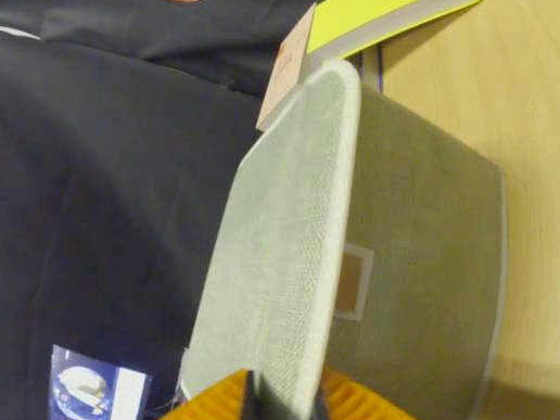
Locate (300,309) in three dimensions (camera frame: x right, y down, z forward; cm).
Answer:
(0.7, 4.2, 12.4)

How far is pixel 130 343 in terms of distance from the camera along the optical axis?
0.954 meters

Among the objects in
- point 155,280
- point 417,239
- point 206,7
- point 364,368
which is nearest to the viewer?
point 364,368

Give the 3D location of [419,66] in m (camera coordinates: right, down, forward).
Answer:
(0.193, -0.230, 0.420)

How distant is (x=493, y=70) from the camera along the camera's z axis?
0.290m

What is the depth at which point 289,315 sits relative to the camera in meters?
0.132

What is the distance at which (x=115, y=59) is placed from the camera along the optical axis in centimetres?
94.8

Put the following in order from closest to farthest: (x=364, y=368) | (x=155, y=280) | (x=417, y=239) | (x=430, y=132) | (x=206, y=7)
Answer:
(x=364, y=368)
(x=417, y=239)
(x=430, y=132)
(x=206, y=7)
(x=155, y=280)

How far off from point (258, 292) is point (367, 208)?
0.075m

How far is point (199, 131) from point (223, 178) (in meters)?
0.179

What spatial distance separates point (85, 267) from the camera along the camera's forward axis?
0.931 m

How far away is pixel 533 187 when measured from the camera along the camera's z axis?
0.222 meters

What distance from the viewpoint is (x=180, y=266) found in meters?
0.998

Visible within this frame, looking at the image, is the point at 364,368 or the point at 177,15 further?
the point at 177,15

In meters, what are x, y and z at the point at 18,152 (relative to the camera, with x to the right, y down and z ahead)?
(-0.838, -0.223, 0.879)

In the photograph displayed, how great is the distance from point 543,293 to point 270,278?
0.190 metres

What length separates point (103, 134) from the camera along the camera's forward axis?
37.28 inches

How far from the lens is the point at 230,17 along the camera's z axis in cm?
76.2

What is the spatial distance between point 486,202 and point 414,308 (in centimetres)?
12.1

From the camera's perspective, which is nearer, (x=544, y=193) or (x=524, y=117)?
(x=544, y=193)

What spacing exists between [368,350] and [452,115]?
1.002 ft

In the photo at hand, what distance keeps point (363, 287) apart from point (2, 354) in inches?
50.96
